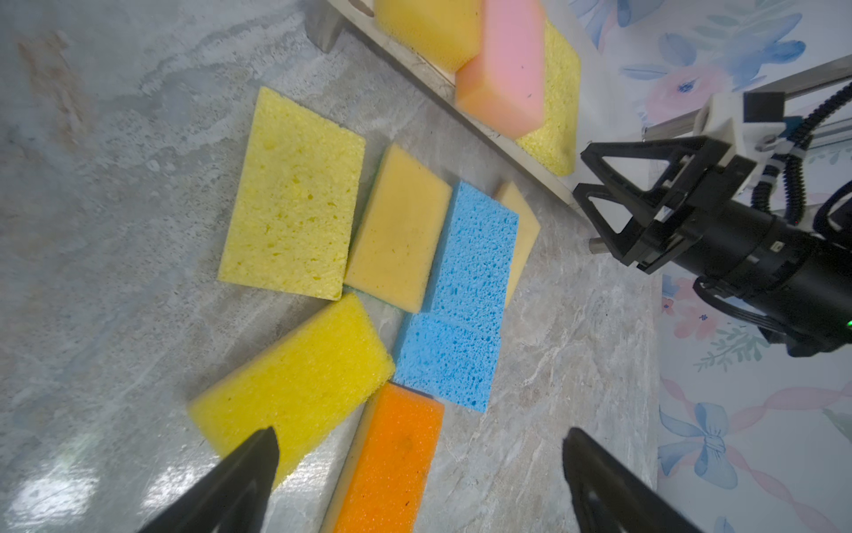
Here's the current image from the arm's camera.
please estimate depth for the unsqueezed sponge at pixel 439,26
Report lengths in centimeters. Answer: 18.6
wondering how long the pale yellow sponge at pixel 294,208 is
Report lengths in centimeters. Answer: 11.9
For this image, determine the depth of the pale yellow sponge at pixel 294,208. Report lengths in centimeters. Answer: 20.1
